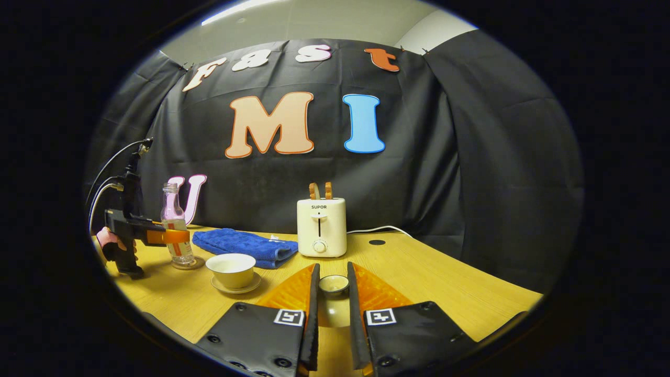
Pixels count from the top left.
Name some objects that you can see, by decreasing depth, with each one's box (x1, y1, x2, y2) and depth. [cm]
blue letter: [343, 94, 385, 153], 64.5 cm
orange letter: [225, 92, 314, 158], 62.4 cm
black curtain: [140, 39, 463, 258], 62.0 cm
pink letter: [168, 174, 207, 225], 58.9 cm
white toaster: [297, 198, 347, 258], 40.9 cm
blue towel: [192, 228, 298, 269], 33.8 cm
white bowl: [205, 253, 256, 288], 23.4 cm
small metal cup: [319, 275, 349, 298], 11.1 cm

